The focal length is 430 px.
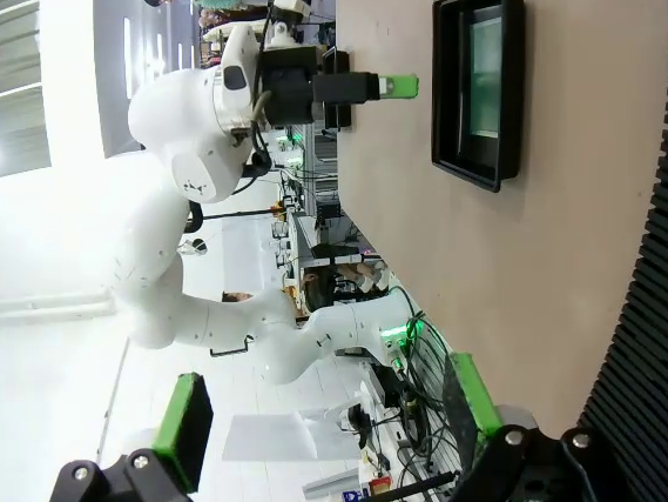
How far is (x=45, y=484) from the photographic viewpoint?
2.289 meters

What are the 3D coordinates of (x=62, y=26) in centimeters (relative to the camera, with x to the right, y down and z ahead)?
(-248.6, -205.8, 294.5)

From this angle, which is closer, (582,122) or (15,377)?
(582,122)

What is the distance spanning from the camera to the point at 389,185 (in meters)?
0.715

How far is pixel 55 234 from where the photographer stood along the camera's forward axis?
3.730 metres

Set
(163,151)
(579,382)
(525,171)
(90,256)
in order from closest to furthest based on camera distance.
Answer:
(579,382), (525,171), (163,151), (90,256)

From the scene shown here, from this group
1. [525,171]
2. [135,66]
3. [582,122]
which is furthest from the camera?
[135,66]

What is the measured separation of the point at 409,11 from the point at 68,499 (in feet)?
2.080

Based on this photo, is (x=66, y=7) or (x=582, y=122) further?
(x=66, y=7)

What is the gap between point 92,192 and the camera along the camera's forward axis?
12.125ft

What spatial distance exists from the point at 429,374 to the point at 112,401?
10.372ft

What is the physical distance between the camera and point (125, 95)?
4154 millimetres

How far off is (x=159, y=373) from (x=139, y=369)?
21.3cm

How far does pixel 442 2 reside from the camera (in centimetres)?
39.3

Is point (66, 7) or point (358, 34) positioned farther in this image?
point (66, 7)

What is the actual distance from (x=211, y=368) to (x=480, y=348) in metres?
3.420

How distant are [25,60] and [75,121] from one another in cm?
85.1

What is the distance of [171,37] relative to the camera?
5.921m

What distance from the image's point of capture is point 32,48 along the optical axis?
2938 millimetres

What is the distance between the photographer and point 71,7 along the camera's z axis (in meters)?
2.897

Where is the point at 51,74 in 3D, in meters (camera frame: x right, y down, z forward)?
(-2.636, -1.648, 3.106)

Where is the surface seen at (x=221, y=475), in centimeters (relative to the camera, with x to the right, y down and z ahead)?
(-75.7, 148.1, 249.0)

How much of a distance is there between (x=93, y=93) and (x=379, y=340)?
3.706m
